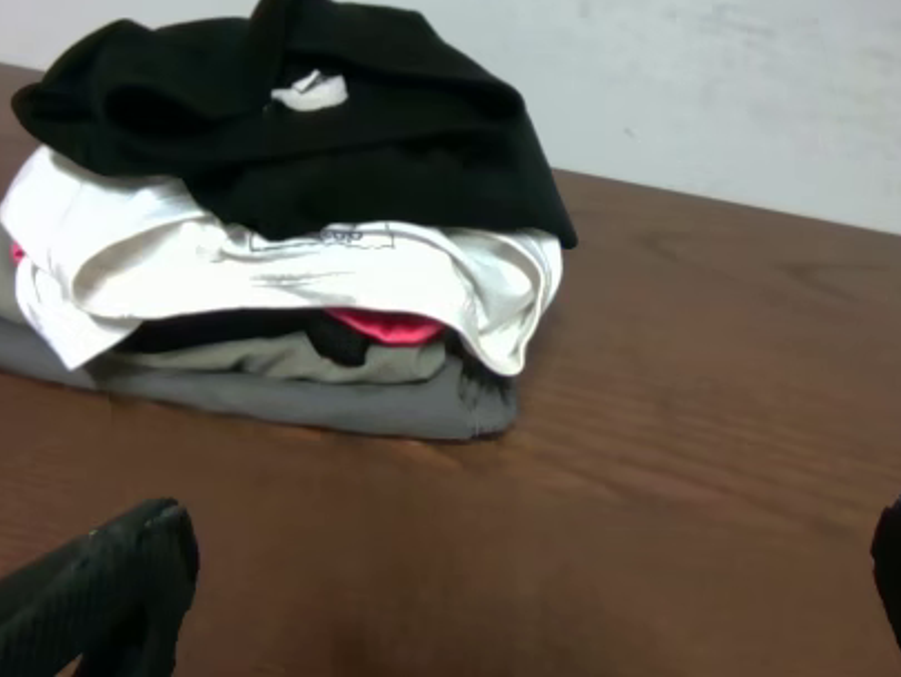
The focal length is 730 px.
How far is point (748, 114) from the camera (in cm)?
58.7
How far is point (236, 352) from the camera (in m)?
0.315
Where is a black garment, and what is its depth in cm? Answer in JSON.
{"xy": [150, 105], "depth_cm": 26.1}
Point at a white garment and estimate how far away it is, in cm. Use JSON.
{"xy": [136, 257], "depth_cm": 27.4}
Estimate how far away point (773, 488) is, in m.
0.343
